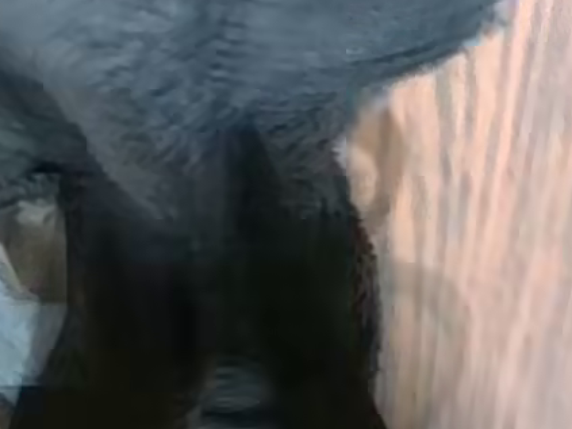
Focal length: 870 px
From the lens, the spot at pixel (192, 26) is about 11.5 centimeters away.
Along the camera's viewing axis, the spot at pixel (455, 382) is 23.2 centimeters out.
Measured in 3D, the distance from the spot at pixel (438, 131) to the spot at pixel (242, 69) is 7.6 centimeters.
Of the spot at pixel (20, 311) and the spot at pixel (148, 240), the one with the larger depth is the spot at pixel (20, 311).
